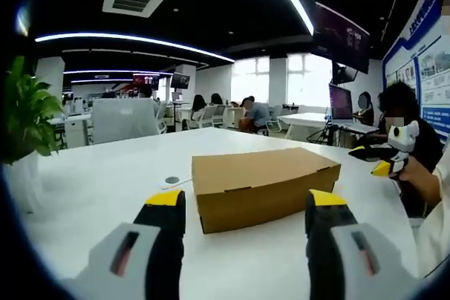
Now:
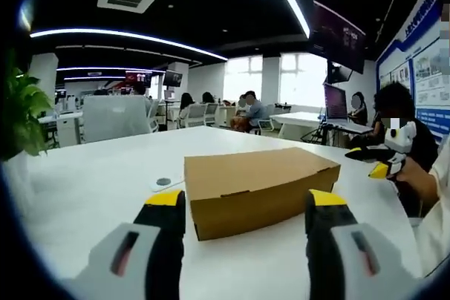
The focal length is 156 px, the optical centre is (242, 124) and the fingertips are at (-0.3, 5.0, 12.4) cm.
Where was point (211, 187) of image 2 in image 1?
[216, 184]
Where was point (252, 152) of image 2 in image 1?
[258, 152]
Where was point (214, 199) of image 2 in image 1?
[219, 194]
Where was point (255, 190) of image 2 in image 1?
[257, 186]
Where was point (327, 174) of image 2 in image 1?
[327, 173]
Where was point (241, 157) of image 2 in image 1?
[246, 156]
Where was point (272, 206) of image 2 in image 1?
[274, 202]
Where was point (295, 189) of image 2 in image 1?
[296, 186]
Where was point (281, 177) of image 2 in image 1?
[282, 175]
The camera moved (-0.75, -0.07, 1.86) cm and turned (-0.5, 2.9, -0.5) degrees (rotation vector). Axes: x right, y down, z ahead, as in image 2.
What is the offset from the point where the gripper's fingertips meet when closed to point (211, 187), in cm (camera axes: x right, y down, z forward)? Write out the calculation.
Match in image 1: (216, 184)
Lens distortion: small
Without the rotation = (216, 184) rotated by (0.5, -2.9, 0.5) degrees = (207, 183)
Shift in x = 207 − 211 = -4 px, too small to triangulate
Depth by eye ≈ 20.3 cm
Right of the camera ≈ -4.3 cm
Down from the camera ≈ 8.8 cm
Offset = (right, down, depth) − fingertips = (-4.3, 8.8, 20.3) − (-0.3, 5.0, 12.4) = (-4.0, 3.8, 7.9) cm
Between the fingers? no
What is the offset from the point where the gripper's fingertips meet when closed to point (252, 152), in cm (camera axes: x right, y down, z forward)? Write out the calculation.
Match in image 1: (258, 152)
Lens distortion: small
Without the rotation = (258, 152) rotated by (0.5, -2.9, 0.5) degrees = (250, 151)
Shift in x = 250 − 252 = -2 px, too small to triangulate
Depth by eye ≈ 36.4 cm
Right of the camera ≈ 2.5 cm
Down from the camera ≈ 6.6 cm
Offset = (right, down, depth) − fingertips = (2.5, 6.6, 36.4) − (-0.3, 5.0, 12.4) = (2.8, 1.6, 24.0) cm
Between the fingers? no
